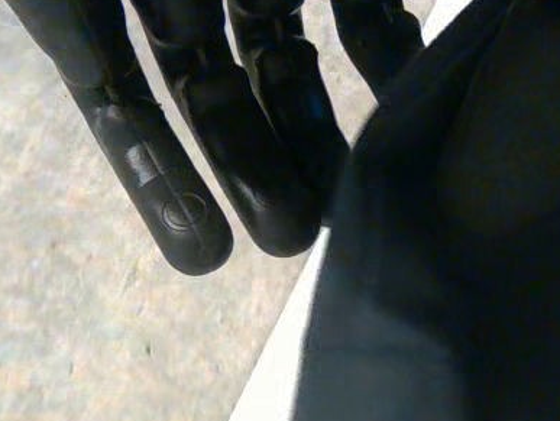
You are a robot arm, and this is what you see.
Estimate the true distance between the point at (62, 172) and the point at (100, 339). Answer in centimetres. Tell me briefly.
Just about 14.8 cm.

How far does the camera sit from the point at (87, 264)? Answer in centimetres. Tell me briefly.
51.6 cm from the camera.

Estimate, in the real 3D scene, the distance from the point at (0, 294) to the point at (35, 294). Answer in centimetres. Tell me briefly.
Somewhere around 2.6 cm.

Has the point at (0, 294) got more than 36 cm of space between it and the camera? Return a boolean.
True

Measure the straight-line distance from the point at (87, 264) to the point at (55, 394). Answer in centimetres. Tell me briefly.
Approximately 11.7 cm.

What's the camera depth reading for the point at (146, 401)? Answer in centimetres. Tell me briefly.
52.5 cm, roughly.

